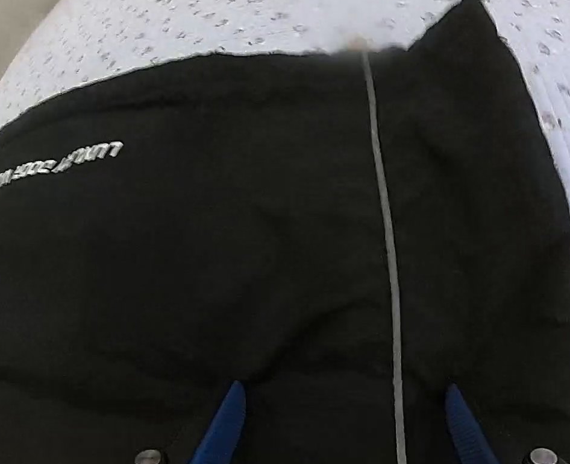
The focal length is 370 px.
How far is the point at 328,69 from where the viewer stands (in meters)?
0.194

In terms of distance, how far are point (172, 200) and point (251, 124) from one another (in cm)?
5.5

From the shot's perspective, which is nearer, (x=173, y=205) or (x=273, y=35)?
(x=173, y=205)

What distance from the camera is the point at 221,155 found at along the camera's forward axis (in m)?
0.182

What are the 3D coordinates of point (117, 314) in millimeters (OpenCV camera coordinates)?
(-76, 33, 152)

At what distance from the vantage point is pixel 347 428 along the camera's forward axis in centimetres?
11.4

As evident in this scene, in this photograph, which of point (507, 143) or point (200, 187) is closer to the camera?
point (507, 143)

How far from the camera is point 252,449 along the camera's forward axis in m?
0.117

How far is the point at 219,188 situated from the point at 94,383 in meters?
0.105

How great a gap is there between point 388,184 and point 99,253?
0.140m

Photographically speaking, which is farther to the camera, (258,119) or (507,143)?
(258,119)

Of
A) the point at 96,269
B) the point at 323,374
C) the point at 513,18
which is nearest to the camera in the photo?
the point at 323,374

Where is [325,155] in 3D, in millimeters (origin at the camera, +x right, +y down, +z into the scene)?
(18, -35, 169)

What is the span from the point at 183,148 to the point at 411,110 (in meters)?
0.117

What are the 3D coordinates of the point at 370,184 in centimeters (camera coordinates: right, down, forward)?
(3.6, -2.1, 15.7)

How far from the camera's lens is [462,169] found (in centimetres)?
14.4

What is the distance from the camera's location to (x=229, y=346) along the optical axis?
0.449 feet

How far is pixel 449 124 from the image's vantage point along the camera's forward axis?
0.155 m

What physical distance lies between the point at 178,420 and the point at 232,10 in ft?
1.100

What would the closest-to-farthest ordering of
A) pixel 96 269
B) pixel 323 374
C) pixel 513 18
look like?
pixel 323 374 → pixel 96 269 → pixel 513 18

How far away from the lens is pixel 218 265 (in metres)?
0.153

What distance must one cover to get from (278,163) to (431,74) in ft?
0.303

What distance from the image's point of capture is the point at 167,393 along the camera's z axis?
0.442 ft
